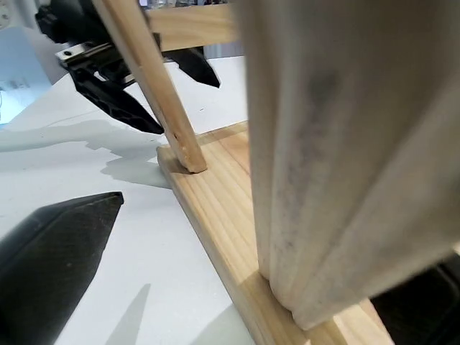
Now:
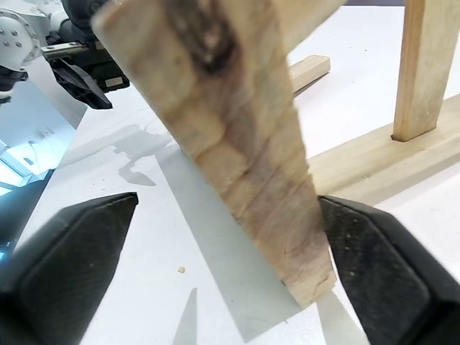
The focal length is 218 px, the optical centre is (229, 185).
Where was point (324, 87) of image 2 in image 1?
hidden
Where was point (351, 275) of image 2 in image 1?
on the gripper
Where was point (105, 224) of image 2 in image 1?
on the gripper
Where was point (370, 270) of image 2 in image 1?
on the gripper
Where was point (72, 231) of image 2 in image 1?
on the gripper
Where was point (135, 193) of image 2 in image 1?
on the gripper
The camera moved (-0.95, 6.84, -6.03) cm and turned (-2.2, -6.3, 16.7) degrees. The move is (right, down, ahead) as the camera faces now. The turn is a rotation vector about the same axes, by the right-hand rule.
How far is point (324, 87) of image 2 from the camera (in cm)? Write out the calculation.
Match in image 1: hidden, so can't triangulate
Depth by eye ≈ 29.3 cm
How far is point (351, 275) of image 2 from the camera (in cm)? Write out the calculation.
Match in image 1: it moves with the camera, so can't triangulate
Depth by eye ≈ 7.8 cm
